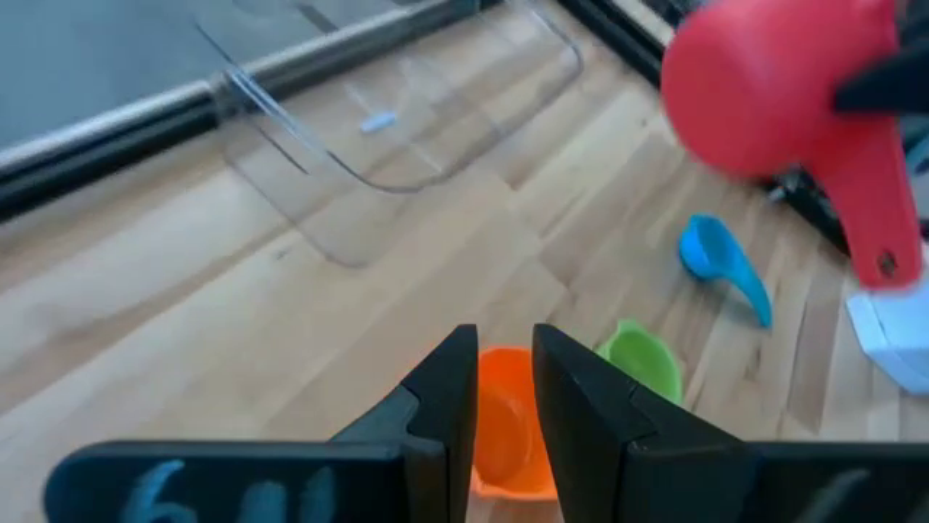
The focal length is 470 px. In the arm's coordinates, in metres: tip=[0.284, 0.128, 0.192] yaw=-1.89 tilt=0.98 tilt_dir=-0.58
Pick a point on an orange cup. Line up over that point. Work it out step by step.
Orange cup: pixel (507, 436)
Spot straight below the gripper: (357, 482)
Offset right in the image: about 0.092 m
Offset up in the image: about 0.031 m
Image right, in the arm's axes = (cos(yaw), sin(yaw)) = (cos(-1.89), sin(-1.89)) = (-0.314, -0.949)
Image up, in the arm's axes = (-sin(yaw), cos(yaw)) = (0.949, -0.314)
Move = offset right * image right + offset up * image up = 0.092 * (-0.314, -0.949) + 0.031 * (0.949, -0.314) = (0.001, -0.097) m
Goal = tip + move = (0.284, 0.128) + (0.001, -0.097) = (0.285, 0.031) m
Length of the move = sqrt(0.001^2 + (-0.097)^2) = 0.097 m
Already lined up (within 0.02 m)? 0.097 >= 0.02, so no
